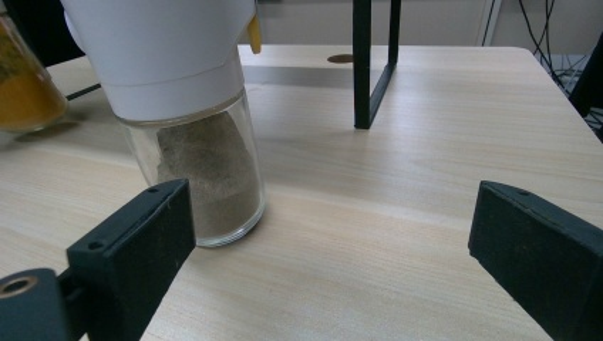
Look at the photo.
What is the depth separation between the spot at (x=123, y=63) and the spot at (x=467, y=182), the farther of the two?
8 centimeters
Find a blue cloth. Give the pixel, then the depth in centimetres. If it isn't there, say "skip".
skip
